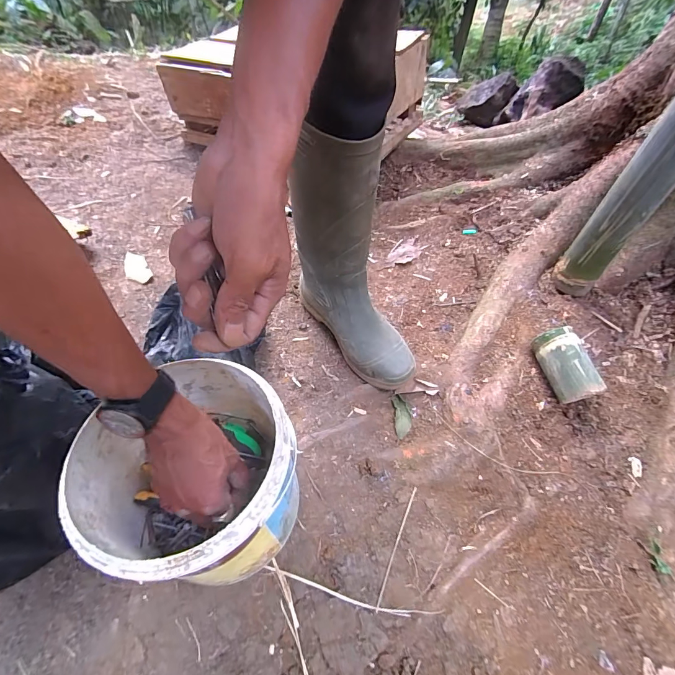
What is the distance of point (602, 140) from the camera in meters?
0.705

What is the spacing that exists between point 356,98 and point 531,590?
56.3 cm

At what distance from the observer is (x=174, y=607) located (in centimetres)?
38.9

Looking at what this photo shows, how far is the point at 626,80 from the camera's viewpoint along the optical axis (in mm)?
667

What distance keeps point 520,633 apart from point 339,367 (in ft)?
1.278

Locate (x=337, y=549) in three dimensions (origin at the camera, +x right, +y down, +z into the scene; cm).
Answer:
(0.0, 25.4, 42.7)

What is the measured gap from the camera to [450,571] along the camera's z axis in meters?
0.416

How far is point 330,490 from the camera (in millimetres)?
467

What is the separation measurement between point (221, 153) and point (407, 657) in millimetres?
497

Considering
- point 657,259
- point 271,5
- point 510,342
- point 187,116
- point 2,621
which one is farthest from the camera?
point 187,116

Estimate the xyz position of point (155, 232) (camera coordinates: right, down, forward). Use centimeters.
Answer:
(-39.5, -22.7, 77.2)

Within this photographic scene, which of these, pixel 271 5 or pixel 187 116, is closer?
pixel 271 5

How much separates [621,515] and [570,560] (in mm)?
95

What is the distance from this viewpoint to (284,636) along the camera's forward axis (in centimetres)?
38.1

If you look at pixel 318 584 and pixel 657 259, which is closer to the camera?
pixel 318 584

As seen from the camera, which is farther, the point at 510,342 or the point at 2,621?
the point at 510,342

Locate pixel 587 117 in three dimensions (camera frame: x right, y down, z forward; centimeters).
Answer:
(50.6, -44.6, 72.2)

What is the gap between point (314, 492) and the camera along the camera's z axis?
1.516ft

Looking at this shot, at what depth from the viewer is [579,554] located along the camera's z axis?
0.434 meters

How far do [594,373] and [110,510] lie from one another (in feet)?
1.989

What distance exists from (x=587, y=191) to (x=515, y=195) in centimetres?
16.3

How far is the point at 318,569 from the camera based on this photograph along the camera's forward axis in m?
0.413

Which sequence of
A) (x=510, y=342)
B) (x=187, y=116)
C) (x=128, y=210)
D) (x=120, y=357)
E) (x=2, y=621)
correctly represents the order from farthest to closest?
(x=187, y=116) > (x=128, y=210) > (x=510, y=342) > (x=2, y=621) > (x=120, y=357)
